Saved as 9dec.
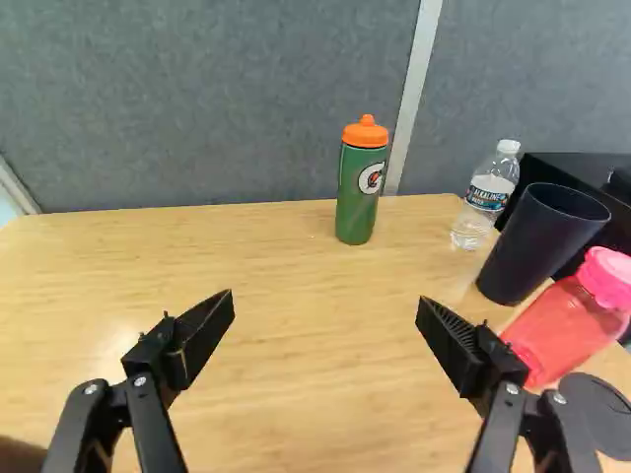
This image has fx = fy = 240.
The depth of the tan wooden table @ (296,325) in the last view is 33 centimetres.
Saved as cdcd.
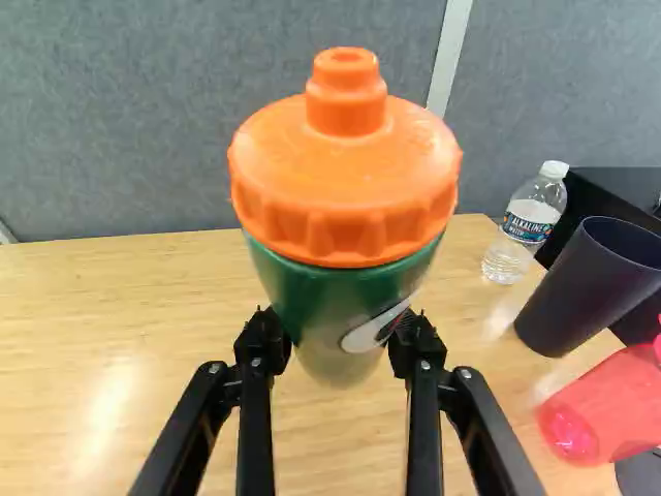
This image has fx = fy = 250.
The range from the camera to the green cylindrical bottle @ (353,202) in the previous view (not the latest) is 40 centimetres.
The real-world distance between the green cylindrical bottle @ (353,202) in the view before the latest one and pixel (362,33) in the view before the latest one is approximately 31 centimetres.
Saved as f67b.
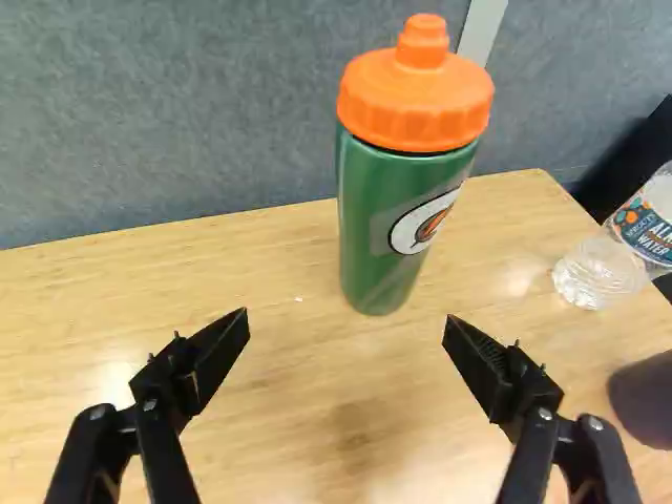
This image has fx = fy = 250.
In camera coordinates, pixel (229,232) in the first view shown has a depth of 49 centimetres.
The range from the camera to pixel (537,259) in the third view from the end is 30 centimetres.
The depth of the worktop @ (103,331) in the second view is 34 centimetres.
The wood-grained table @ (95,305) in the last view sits 27 centimetres from the camera.
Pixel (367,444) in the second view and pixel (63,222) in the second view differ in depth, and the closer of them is pixel (367,444) in the second view.
